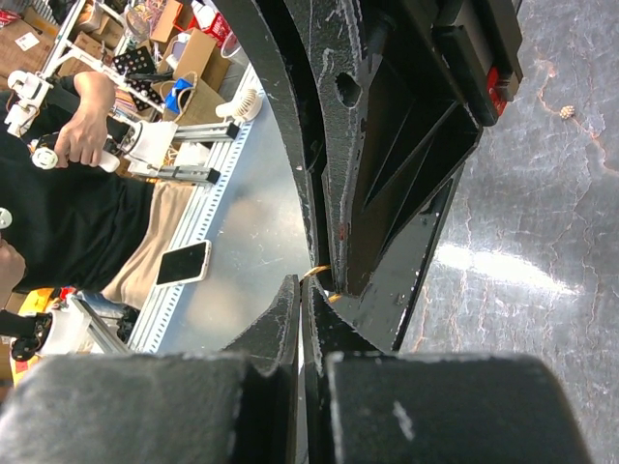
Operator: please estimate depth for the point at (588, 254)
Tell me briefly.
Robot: Maybe 35 cm.
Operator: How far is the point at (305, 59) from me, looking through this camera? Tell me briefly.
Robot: 11 cm.
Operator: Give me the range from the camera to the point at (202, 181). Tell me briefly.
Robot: Estimated at 81 cm.
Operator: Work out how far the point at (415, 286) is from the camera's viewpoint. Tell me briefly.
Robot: Roughly 44 cm from the viewpoint.
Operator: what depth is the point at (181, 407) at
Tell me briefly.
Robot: 3 cm from the camera.
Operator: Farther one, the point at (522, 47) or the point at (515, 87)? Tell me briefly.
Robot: The point at (522, 47) is the more distant one.
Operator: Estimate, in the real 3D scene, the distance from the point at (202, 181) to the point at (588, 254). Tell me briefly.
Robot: About 68 cm, straight-line.
